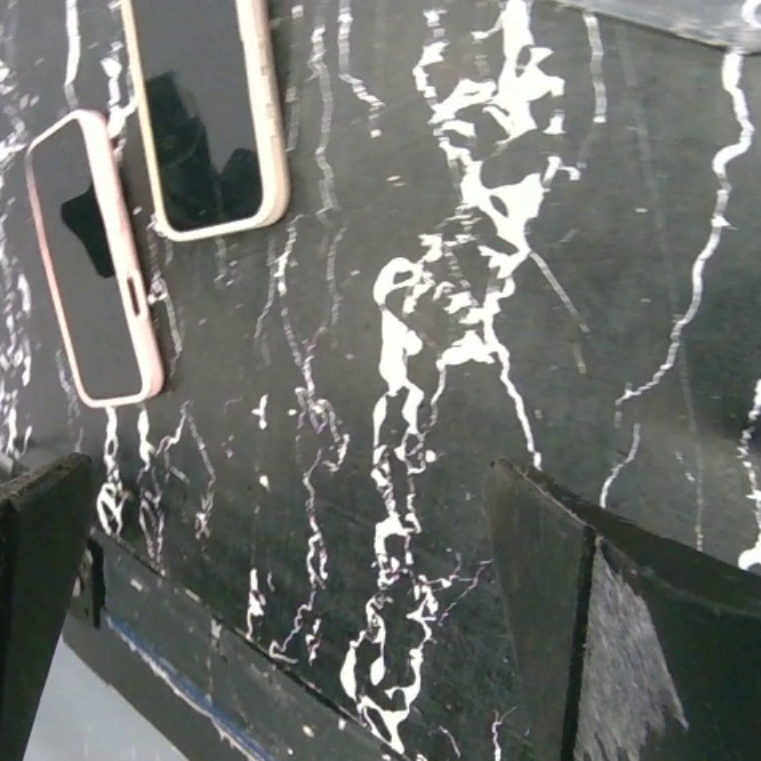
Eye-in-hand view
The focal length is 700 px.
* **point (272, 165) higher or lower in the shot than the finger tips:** Higher.
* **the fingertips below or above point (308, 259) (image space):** Below.
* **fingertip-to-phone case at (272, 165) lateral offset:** Left: 1.0cm.
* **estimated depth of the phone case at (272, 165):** 27.2cm.
